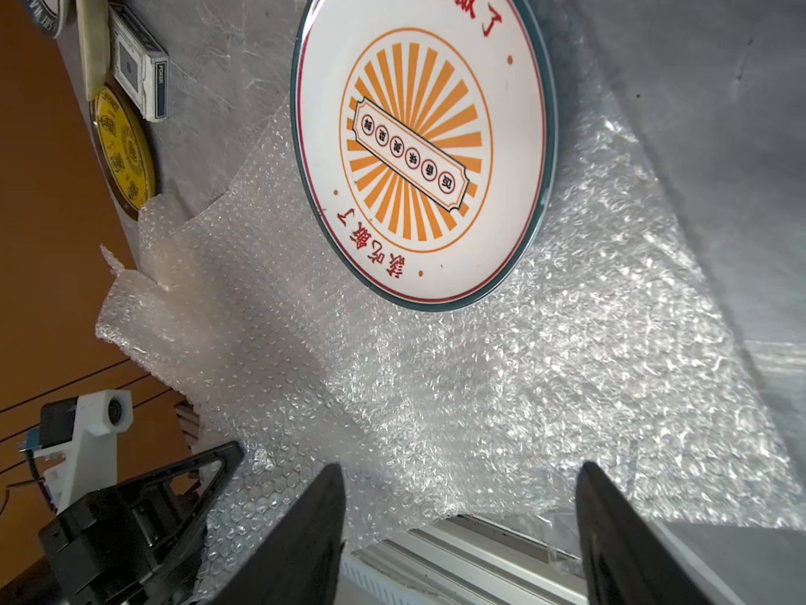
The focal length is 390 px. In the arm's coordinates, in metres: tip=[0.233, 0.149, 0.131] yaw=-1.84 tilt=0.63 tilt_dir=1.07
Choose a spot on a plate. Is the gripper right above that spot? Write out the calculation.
Plate: pixel (423, 83)
Where the gripper would land: (611, 303)
Gap right in the image ~ -0.107 m
Gap up in the image ~ 0.095 m
Image right, in the arm's axes = (cos(yaw), sin(yaw)) = (cos(-1.84), sin(-1.84)) = (-0.266, -0.964)
Image up, in the arm's axes = (-sin(yaw), cos(yaw)) = (0.964, -0.266)
Move = gap right * image right + gap up * image up = -0.107 * (-0.266, -0.964) + 0.095 * (0.964, -0.266) = (0.120, 0.078) m
Goal = tip + move = (0.233, 0.149) + (0.120, 0.078) = (0.353, 0.227) m
Distance to move = sqrt(0.120**2 + 0.078**2) = 0.143 m
Lined up (within 0.02 m)? 0.143 >= 0.02, so no
